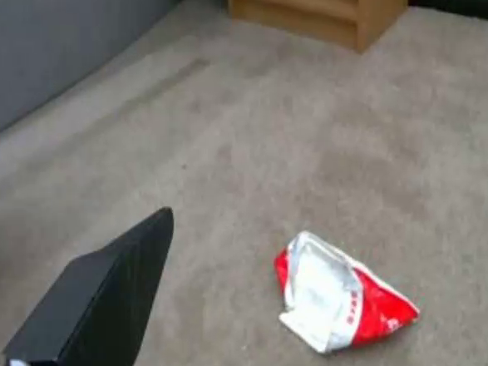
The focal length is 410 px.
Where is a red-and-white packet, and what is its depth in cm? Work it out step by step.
Location: (342, 304)
Endpoints: (276, 259), (379, 339)
Size in the image = sqrt((379 - 276)**2 + (339 - 259)**2) = 130 px
Actual size ~ 13.6 cm
Depth = focal length * actual size / size in the image = 410 * 13.6 / 130 = 42.9 cm
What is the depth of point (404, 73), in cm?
87.5
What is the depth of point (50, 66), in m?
0.80
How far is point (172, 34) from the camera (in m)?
1.03
